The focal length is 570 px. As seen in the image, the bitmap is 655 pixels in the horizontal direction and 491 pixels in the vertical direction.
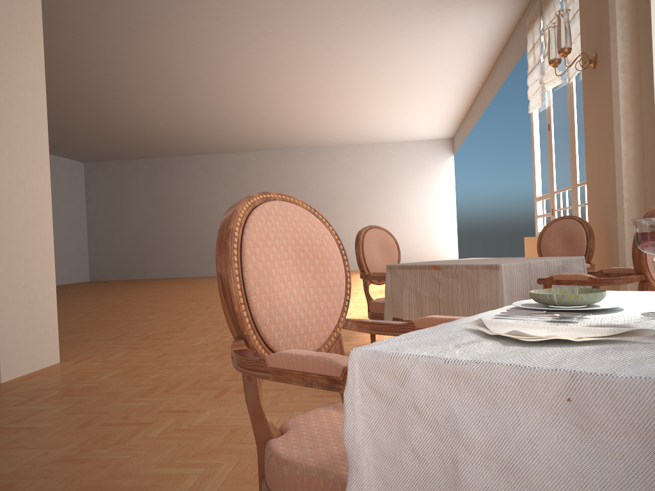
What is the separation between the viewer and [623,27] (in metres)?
3.46

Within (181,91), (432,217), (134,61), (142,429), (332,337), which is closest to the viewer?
(332,337)

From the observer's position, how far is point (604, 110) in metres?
3.64

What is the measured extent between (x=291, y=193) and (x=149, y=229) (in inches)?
195

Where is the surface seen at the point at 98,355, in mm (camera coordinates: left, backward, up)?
(1856, -4592, -837)

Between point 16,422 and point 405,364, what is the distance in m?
2.82

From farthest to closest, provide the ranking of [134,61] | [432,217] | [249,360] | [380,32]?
[432,217] → [134,61] → [380,32] → [249,360]

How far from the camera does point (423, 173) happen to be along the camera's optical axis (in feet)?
58.4

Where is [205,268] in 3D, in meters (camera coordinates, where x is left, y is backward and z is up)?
(4.04, -18.69, -0.52)

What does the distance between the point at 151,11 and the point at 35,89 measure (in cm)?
381

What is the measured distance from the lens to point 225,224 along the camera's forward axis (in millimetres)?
1186

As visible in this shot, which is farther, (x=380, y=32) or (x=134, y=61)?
(x=134, y=61)

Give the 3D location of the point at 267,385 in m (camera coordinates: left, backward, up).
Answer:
(0.35, -3.32, -0.78)

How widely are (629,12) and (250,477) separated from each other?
3416mm

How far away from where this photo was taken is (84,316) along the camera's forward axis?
768 centimetres

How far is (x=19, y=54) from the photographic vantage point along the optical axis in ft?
13.3

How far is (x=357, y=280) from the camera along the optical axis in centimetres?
1288

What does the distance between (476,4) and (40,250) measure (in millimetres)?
6418

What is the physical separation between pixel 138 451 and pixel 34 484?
1.31ft

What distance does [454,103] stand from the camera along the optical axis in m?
13.3

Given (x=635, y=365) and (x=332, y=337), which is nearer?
(x=635, y=365)

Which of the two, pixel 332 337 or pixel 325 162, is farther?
pixel 325 162

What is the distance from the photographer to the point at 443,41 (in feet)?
29.9
